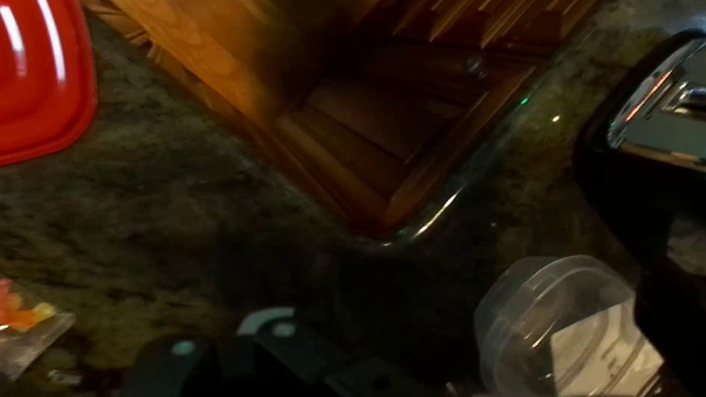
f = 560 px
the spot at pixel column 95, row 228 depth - 433mm.
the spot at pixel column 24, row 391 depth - 451mm.
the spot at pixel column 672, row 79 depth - 487mm.
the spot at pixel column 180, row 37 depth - 1243mm.
